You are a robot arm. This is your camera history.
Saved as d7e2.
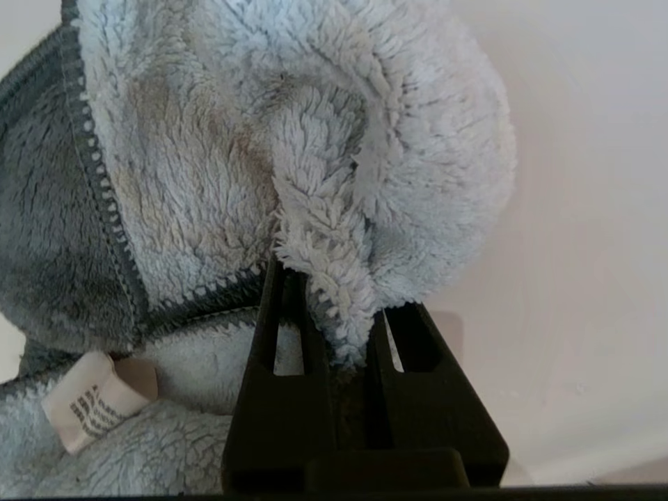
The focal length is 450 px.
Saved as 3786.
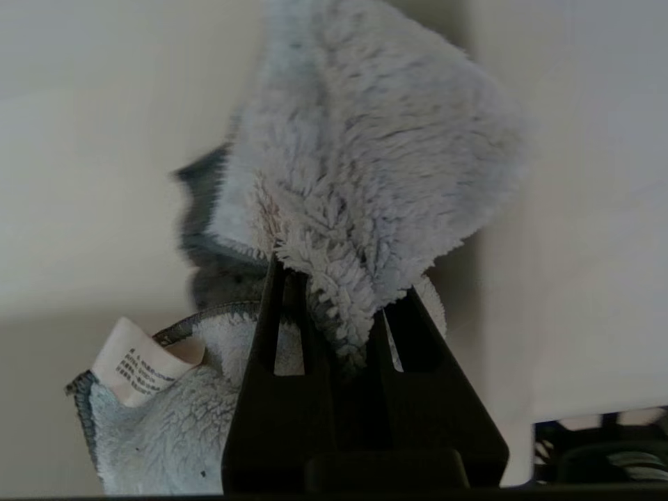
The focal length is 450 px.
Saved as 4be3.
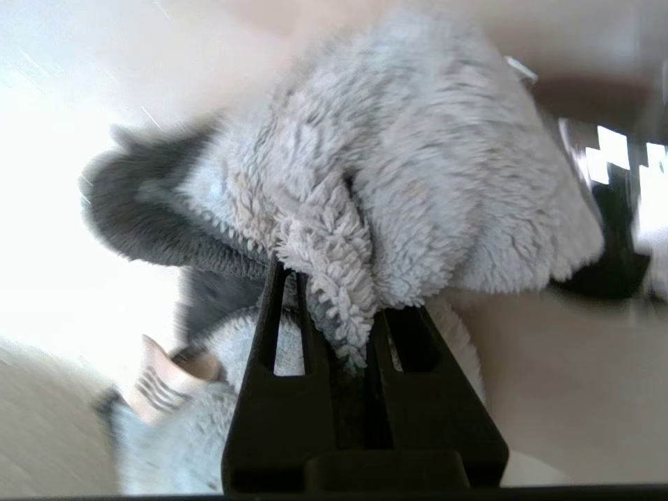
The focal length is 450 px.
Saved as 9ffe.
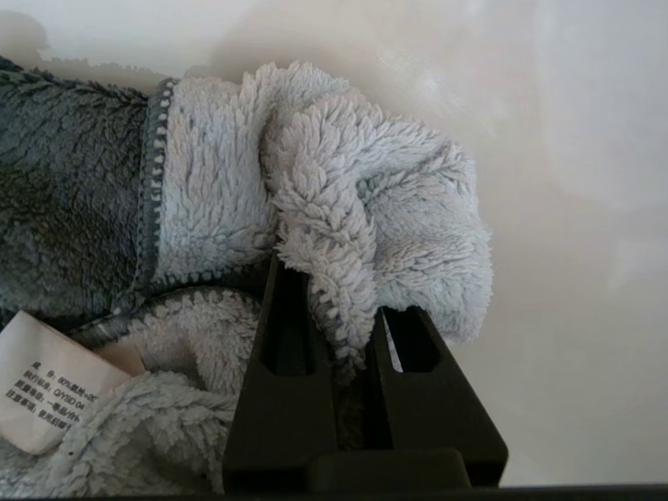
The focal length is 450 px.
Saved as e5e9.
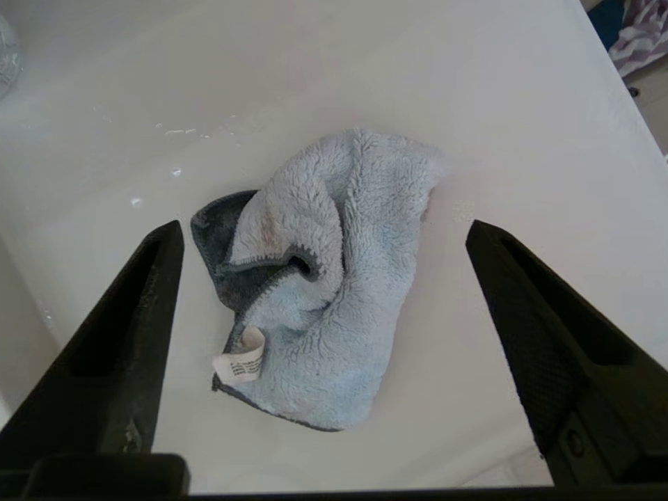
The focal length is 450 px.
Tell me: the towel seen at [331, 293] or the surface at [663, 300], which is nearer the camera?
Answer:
The towel seen at [331, 293]
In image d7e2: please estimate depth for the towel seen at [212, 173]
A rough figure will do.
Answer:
0.11 metres
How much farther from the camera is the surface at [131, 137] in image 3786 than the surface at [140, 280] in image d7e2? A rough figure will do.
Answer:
0.10 metres
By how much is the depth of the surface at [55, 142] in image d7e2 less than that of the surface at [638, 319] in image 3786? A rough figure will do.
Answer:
0.10 metres
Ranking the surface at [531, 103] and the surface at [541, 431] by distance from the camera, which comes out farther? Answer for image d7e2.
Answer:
The surface at [541, 431]
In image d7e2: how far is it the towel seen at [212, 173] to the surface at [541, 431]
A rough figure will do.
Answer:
0.13 metres
